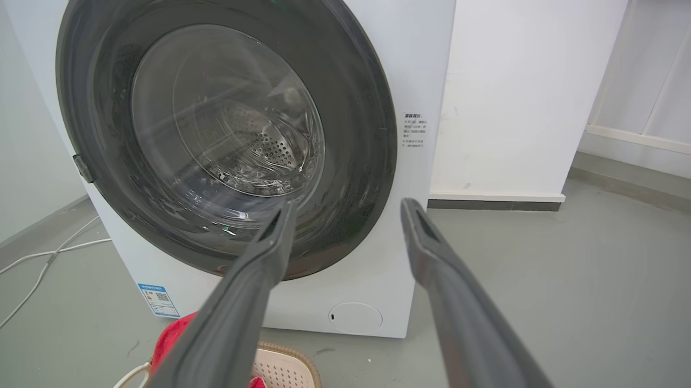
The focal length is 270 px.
Input: Locate the dark baseboard and estimate the distance from the camera (inches).
Output: (496, 205), 41.3 in
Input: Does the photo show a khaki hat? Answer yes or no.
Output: No
Input: Say which is more distant from the camera: point (230, 198) or point (63, 268).
Output: point (63, 268)
Input: Quick one: point (192, 45) nearer the lens than point (529, 237)? Answer yes or no.
Output: Yes
